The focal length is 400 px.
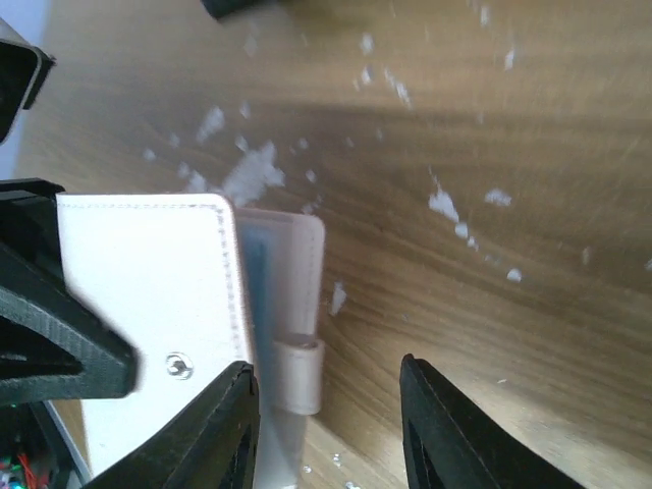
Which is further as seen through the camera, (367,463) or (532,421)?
(367,463)

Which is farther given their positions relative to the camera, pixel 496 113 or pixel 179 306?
pixel 496 113

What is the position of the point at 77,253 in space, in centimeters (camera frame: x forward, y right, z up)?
(11.3, -7.2, -0.2)

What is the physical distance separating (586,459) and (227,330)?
10.7 cm

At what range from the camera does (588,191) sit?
119 mm

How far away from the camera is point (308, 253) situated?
11.7cm

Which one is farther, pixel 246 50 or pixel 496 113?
pixel 246 50

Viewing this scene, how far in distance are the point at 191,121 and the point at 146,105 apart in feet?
0.223

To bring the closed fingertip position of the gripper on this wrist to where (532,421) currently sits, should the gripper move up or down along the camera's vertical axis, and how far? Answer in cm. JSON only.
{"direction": "down", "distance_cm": 2.1}

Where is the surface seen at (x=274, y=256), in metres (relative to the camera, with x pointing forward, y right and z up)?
(0.119, -0.016, -0.003)

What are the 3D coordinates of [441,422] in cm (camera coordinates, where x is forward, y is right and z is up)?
(6.8, 2.0, -3.0)

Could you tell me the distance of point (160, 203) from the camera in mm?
96

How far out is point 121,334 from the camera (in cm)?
11.4

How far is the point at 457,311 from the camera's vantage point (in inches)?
5.50

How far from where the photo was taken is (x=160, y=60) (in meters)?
0.292

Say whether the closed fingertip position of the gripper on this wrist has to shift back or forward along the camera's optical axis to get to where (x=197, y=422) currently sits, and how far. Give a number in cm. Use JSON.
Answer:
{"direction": "back", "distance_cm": 3.1}

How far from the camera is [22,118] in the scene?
1.655 ft

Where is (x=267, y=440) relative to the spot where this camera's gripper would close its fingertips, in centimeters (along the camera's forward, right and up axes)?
(1.8, -1.8, -2.3)

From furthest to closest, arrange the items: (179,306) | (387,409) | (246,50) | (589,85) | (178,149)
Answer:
1. (178,149)
2. (246,50)
3. (387,409)
4. (589,85)
5. (179,306)

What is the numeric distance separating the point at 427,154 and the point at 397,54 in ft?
0.156

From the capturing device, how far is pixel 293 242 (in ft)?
0.385

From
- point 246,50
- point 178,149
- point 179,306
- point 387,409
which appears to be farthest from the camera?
point 178,149

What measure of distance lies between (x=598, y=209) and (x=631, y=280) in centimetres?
2.2

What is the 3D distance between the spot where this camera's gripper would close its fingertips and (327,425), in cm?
8.5

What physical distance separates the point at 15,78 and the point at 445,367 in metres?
0.179

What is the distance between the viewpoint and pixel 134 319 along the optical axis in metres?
0.110

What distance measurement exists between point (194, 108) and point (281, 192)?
0.106m
